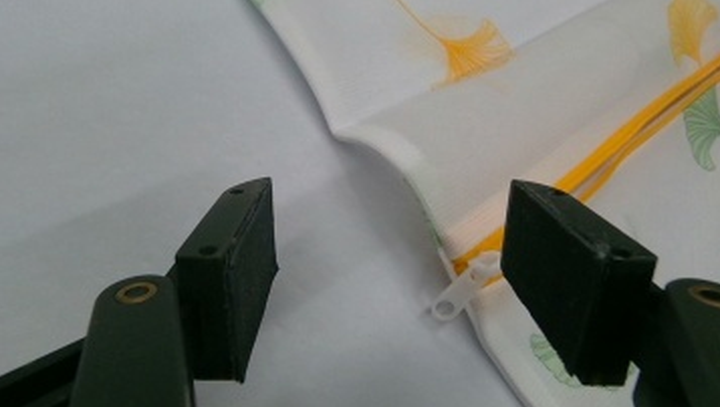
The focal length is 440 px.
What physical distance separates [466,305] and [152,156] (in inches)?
4.43

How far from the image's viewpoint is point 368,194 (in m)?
0.155

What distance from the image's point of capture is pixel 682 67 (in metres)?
0.227

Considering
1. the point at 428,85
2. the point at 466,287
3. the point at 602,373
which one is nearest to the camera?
the point at 602,373

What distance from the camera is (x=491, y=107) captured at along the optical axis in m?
0.175

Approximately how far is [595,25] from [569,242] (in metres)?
0.183

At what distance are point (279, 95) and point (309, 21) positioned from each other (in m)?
0.038

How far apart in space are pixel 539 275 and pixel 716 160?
0.188 m

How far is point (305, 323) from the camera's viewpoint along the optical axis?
0.438 feet

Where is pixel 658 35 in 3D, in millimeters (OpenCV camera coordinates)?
(152, -86, 227)

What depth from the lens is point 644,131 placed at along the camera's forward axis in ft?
0.658

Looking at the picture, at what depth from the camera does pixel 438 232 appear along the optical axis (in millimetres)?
145

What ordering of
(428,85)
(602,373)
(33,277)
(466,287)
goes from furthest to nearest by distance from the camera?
(428,85), (466,287), (33,277), (602,373)

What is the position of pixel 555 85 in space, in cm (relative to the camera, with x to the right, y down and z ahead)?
(8.4, -5.0, 18.9)

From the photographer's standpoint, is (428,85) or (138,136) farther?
(428,85)

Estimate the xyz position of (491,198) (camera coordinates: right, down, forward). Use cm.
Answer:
(4.7, -0.2, 15.7)

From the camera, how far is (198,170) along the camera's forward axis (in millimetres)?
140

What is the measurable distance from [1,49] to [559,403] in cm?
21.4

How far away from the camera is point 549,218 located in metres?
0.087

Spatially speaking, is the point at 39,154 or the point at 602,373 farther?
the point at 39,154

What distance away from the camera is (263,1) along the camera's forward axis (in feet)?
0.558

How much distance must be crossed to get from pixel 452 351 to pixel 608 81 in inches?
5.71
